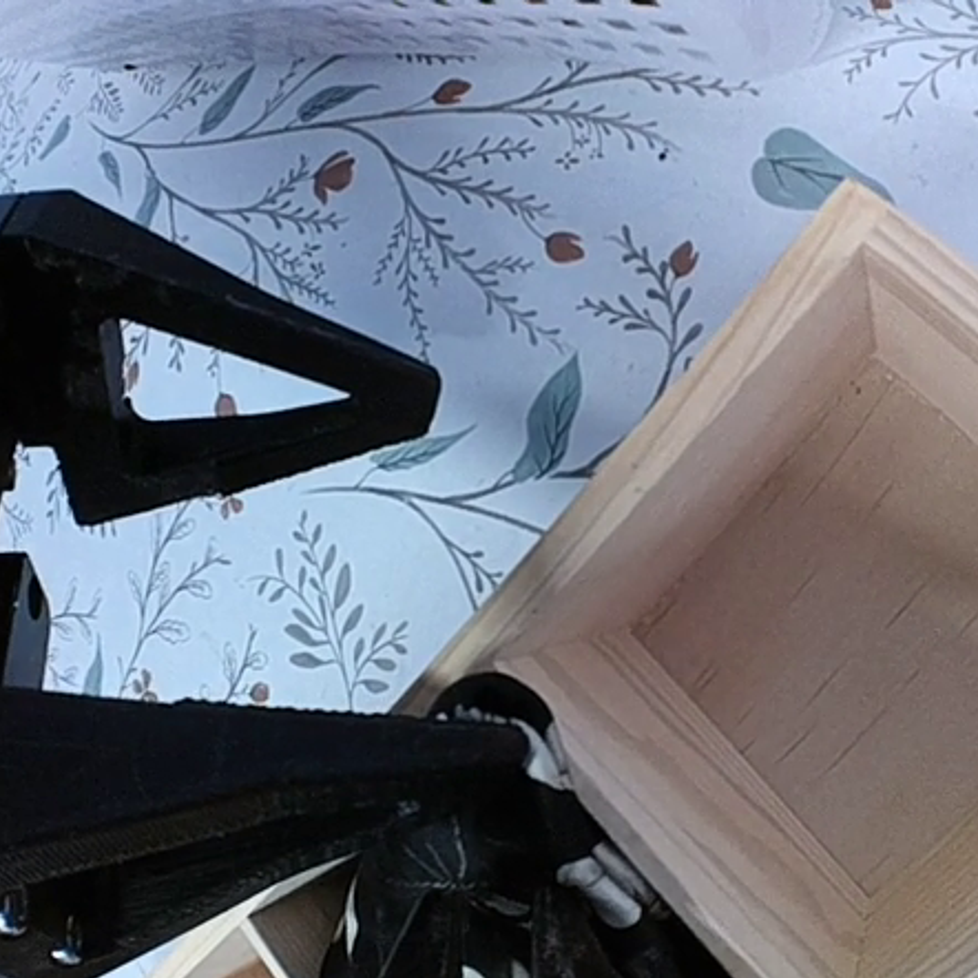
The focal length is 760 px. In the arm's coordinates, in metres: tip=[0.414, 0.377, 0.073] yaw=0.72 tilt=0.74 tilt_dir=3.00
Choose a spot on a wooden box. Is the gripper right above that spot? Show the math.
Wooden box: pixel (852, 629)
Where the gripper would land: (496, 912)
Error right in the image ≈ 0.042 m
Error up in the image ≈ 0.035 m
Image right, in the arm's axes = (cos(yaw), sin(yaw)) = (cos(0.72), sin(0.72)) = (0.752, 0.659)
Image up, in the arm's axes = (-sin(yaw), cos(yaw)) = (-0.659, 0.752)
Move = error right · image right + error up · image up = 0.042 · (0.752, 0.659) + 0.035 · (-0.659, 0.752) = (0.009, 0.054) m
New position = tip + move = (0.414, 0.377) + (0.009, 0.054) = (0.423, 0.431) m
Distance to move = √(0.009² + 0.054²) = 0.055 m
Lined up (within 0.02 m)? 0.055 ≥ 0.02, so no
